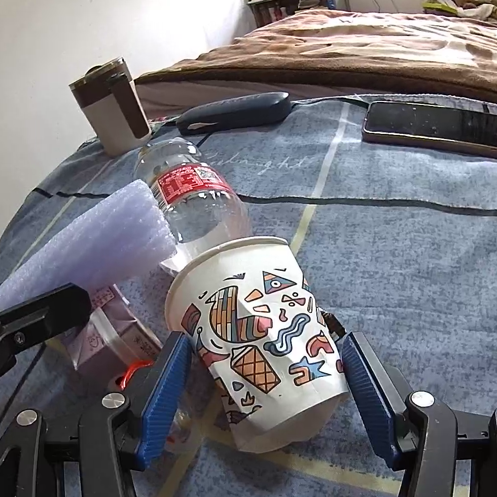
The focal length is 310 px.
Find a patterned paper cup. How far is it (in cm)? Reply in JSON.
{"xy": [244, 304], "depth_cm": 11.3}
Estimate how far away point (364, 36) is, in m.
0.820
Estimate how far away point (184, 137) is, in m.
0.355
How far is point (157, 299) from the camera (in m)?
0.192
